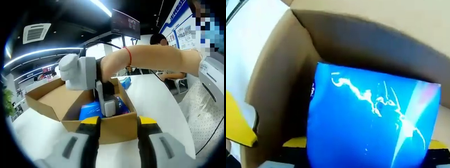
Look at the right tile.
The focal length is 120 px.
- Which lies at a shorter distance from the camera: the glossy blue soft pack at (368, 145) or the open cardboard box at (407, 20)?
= open cardboard box
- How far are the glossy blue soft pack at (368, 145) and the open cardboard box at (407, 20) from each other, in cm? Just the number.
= 7.3
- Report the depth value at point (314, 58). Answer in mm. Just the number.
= 110
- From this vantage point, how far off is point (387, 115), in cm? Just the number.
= 6.6
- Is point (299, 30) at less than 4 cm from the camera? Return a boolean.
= False
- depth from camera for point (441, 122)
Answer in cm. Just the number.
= 10.5
